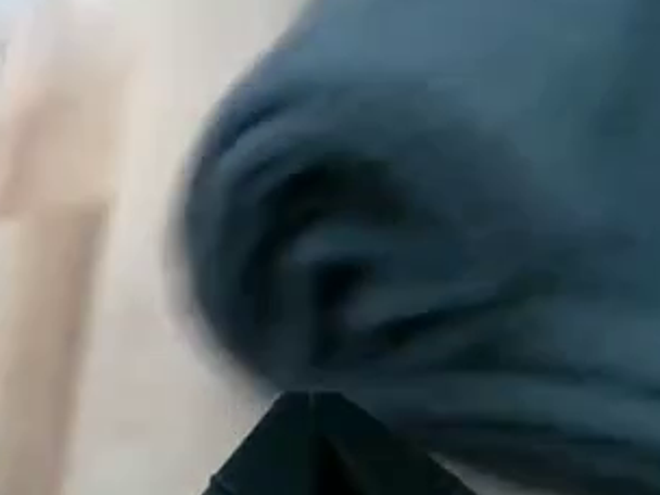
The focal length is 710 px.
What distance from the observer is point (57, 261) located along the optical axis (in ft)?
0.514

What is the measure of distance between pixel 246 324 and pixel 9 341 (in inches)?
2.34

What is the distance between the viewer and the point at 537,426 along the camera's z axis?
119 millimetres

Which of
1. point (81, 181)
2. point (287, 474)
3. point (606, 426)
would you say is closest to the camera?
point (287, 474)

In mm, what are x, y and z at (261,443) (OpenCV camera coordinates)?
(-8, 23, 81)

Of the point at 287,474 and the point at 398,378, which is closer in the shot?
the point at 287,474

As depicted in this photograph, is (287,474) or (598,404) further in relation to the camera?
(598,404)

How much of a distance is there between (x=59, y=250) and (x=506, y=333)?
100 millimetres

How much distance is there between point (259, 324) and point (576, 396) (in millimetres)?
56

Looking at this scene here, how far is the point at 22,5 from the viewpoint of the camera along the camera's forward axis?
0.707ft

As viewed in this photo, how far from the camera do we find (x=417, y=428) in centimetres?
12.1

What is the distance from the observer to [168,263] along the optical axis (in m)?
0.149

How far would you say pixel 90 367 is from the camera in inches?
5.49

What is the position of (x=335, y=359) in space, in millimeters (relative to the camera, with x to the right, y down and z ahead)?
(1, 20, 127)

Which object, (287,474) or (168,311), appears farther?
(168,311)

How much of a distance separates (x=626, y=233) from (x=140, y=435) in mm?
100

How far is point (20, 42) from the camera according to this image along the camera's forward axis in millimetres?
206

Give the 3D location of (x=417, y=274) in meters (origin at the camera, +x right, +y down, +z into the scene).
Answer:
(0.015, 0.005, 0.124)

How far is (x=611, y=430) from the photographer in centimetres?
11.7

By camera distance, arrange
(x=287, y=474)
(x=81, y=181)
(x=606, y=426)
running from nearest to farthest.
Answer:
(x=287, y=474) → (x=606, y=426) → (x=81, y=181)

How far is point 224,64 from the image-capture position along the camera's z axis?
180mm

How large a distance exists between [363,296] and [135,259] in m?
0.056
